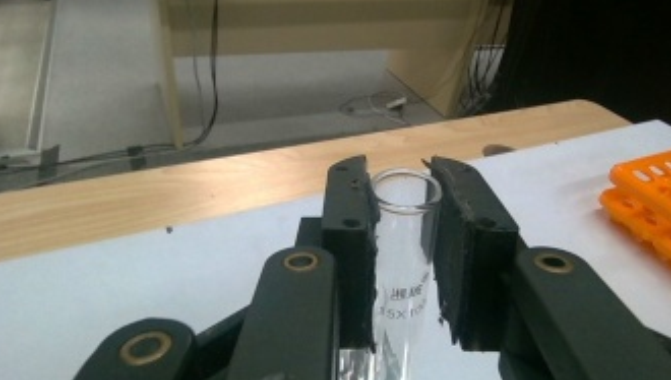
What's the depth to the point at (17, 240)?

That's 1.0 feet.

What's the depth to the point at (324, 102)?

That's 6.5 feet.

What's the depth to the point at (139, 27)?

That's 8.0 feet.

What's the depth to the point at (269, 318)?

That's 0.2 feet.

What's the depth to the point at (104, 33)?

That's 7.6 feet.

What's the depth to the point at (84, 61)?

That's 6.6 feet.

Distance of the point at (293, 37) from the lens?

Roughly 4.9 feet from the viewpoint.

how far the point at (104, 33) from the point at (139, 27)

Straight line: 0.6 feet.

